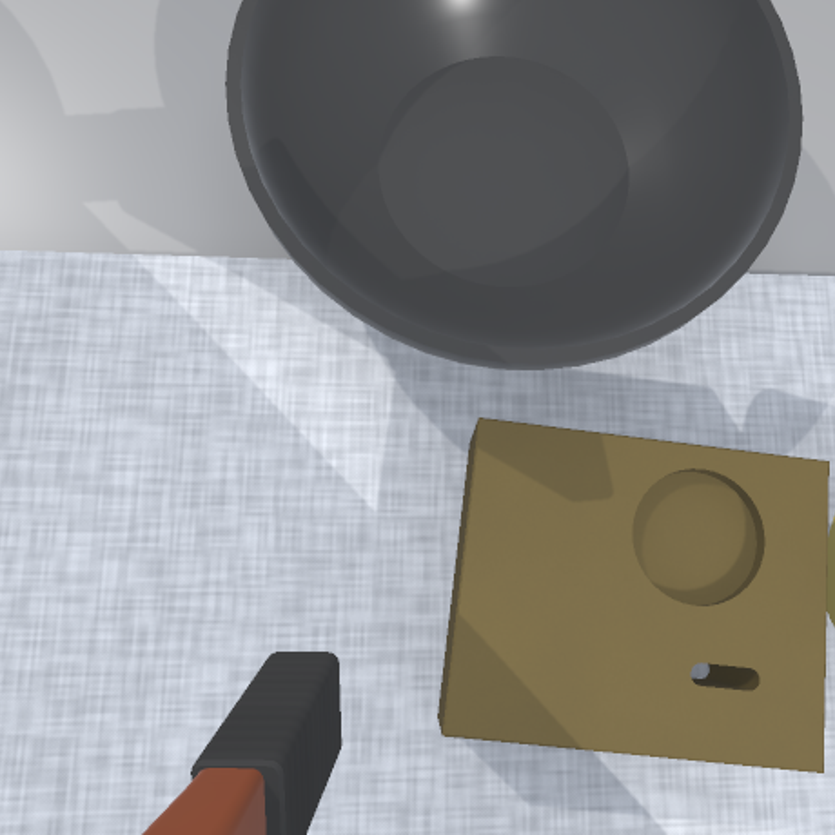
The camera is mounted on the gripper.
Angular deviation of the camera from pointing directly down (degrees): 12
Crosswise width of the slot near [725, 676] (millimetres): 5
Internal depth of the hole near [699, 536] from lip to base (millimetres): 5
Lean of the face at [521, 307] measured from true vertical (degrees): 55
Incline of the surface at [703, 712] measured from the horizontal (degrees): 0
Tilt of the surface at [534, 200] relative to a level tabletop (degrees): 0
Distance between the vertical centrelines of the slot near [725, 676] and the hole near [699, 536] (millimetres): 31
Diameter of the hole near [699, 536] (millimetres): 31
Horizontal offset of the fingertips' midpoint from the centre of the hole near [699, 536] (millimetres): 47
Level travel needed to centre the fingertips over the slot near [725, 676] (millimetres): 41
